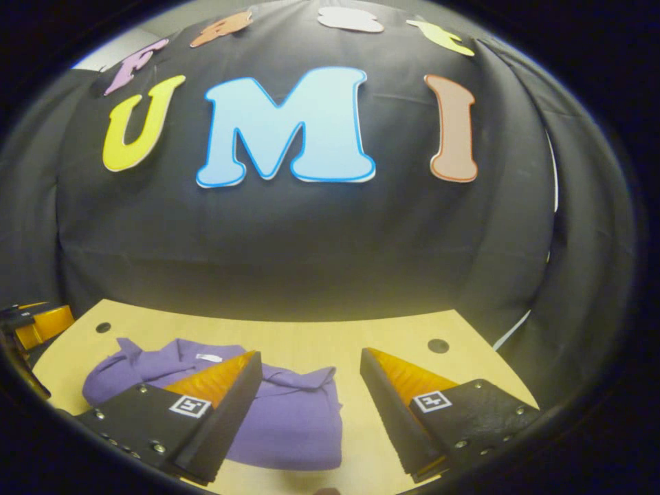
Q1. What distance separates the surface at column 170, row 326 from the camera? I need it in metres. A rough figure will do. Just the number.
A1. 0.40

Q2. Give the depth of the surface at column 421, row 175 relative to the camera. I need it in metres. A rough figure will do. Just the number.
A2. 0.40

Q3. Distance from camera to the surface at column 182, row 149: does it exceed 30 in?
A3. no

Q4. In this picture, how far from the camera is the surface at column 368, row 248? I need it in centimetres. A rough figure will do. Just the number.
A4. 44

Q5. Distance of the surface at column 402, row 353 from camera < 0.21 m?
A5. no

